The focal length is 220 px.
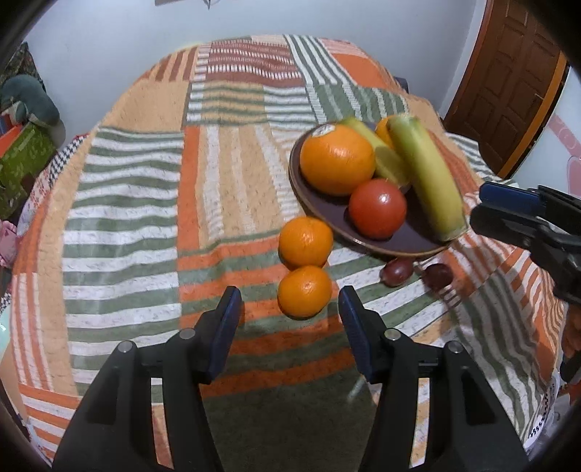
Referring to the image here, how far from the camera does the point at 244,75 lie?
301 mm

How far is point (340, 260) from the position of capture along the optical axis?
0.548 feet

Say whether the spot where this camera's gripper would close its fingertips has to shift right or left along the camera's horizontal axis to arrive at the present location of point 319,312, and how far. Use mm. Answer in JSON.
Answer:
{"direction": "right", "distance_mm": 19}

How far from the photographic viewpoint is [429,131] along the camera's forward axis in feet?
0.96

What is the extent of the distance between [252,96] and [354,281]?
1.022 ft

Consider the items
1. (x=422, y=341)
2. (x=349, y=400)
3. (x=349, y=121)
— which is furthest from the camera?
(x=349, y=121)

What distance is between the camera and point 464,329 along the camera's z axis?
0.13 meters

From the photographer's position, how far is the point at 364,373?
0.221ft

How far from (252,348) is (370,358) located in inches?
3.25

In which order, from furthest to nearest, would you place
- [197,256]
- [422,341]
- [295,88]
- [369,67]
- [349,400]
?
[369,67]
[295,88]
[197,256]
[422,341]
[349,400]

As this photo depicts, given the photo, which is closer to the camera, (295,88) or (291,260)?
(291,260)

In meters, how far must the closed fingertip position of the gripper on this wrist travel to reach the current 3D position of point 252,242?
0.06

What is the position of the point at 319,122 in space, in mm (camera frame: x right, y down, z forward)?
(44, -173, 314)

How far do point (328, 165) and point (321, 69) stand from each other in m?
0.34

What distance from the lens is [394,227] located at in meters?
0.16

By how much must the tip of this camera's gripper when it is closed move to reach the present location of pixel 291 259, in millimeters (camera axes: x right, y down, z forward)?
(1, -18, 15)

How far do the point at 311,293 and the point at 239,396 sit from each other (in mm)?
77

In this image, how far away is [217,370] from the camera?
0.07m

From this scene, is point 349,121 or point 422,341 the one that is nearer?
point 422,341

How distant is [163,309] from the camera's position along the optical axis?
13.6cm

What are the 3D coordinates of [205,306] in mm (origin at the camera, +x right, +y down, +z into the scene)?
(-60, 51, 143)

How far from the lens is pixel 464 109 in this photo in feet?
4.29

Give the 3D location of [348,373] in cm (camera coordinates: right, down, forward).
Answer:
(3.5, 8.6, 11.6)

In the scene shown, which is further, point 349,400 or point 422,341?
point 422,341

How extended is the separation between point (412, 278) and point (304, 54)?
1.639 ft

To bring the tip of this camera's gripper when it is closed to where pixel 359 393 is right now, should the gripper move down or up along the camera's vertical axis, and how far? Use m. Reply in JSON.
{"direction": "down", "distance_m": 0.063}

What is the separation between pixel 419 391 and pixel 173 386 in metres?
0.14
